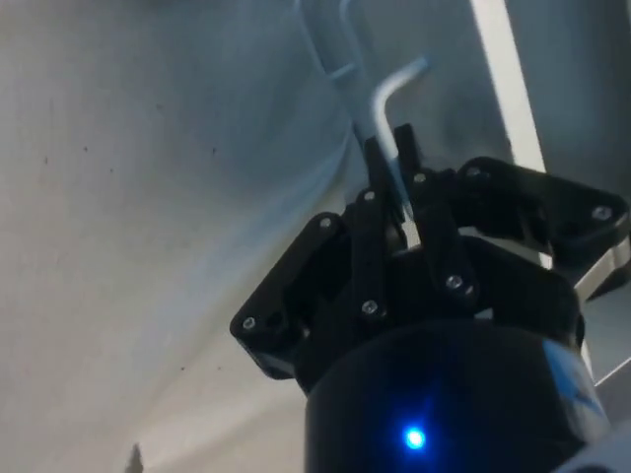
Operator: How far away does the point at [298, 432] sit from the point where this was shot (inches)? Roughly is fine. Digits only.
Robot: 26
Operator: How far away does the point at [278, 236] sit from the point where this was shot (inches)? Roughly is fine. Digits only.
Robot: 22
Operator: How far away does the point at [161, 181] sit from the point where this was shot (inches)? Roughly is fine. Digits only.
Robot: 19
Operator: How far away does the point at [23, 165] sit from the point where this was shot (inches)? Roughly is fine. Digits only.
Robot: 18
